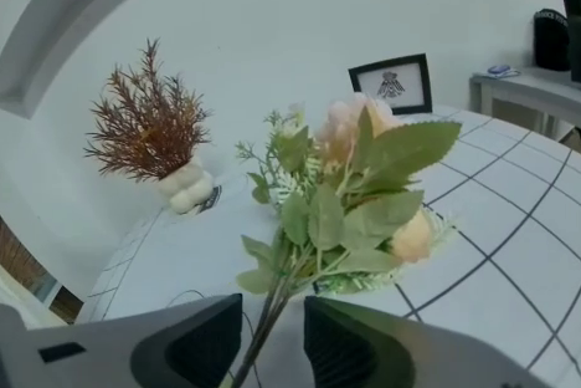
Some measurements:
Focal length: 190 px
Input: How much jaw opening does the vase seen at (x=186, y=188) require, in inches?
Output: ~3.6 inches.
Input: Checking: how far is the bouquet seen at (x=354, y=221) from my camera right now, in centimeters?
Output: ~10.2 centimeters.
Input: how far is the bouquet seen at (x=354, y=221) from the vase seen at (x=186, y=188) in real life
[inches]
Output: ~12.0 inches.
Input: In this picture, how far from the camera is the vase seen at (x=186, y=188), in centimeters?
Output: ~32.4 centimeters.
